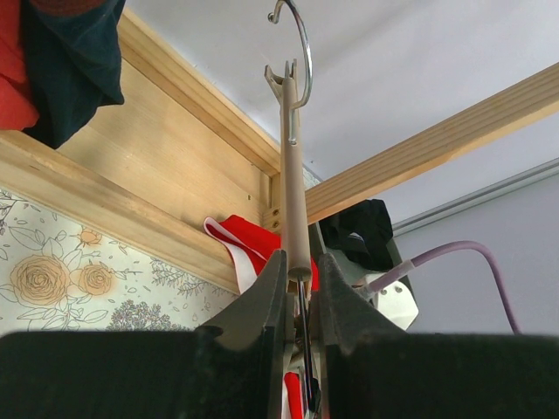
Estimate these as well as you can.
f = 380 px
- Is the point at x=64, y=241 nearer the camera than the point at x=502, y=120 is?
- Yes
- Judge whether the point at x=113, y=78 lies more than 400 mm away from the camera.
- No
- What's the depth to the point at x=45, y=301?
- 291 mm
